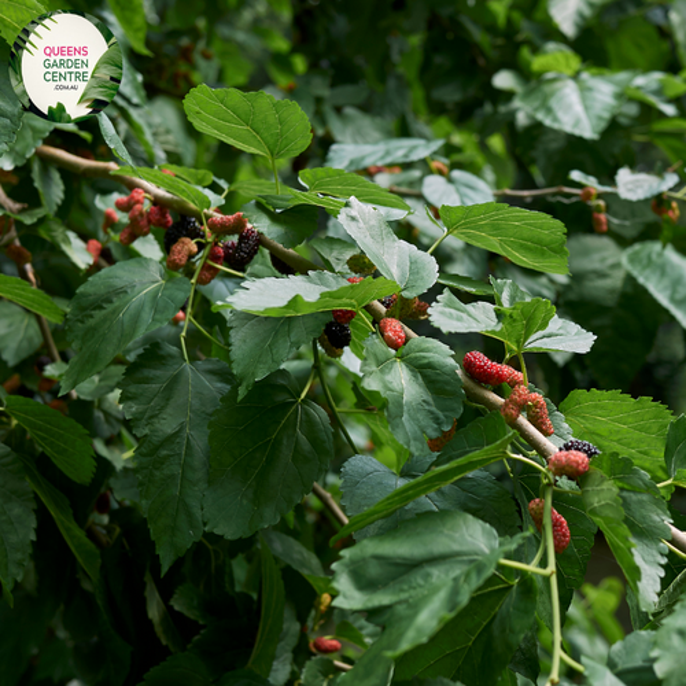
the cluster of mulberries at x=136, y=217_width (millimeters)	35
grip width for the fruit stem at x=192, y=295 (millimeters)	2
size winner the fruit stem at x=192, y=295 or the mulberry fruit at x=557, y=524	fruit stem
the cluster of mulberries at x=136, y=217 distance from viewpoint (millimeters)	485
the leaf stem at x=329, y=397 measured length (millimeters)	54
